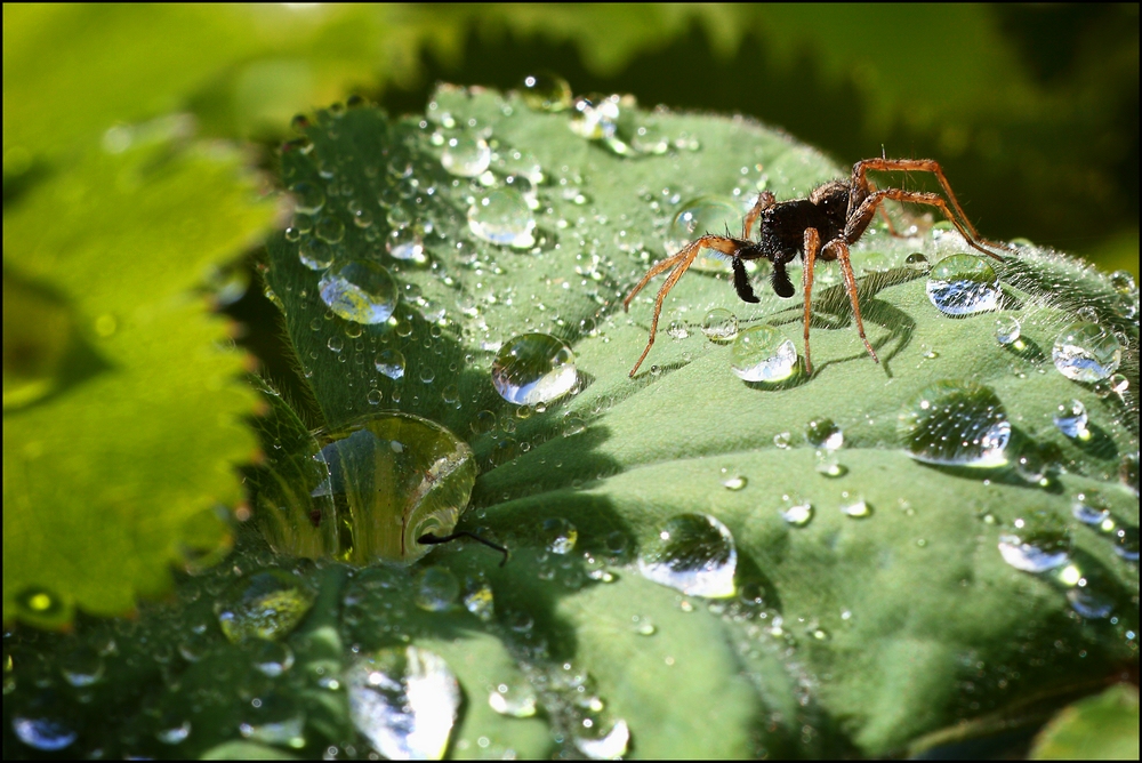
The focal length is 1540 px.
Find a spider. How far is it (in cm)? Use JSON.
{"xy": [807, 234], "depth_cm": 7.4}
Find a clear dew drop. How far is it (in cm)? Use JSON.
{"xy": [956, 426], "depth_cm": 5.8}
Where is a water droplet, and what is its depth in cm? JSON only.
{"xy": [394, 487], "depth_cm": 6.4}
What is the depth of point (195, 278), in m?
0.06
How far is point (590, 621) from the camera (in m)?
0.06
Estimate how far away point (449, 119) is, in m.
0.08
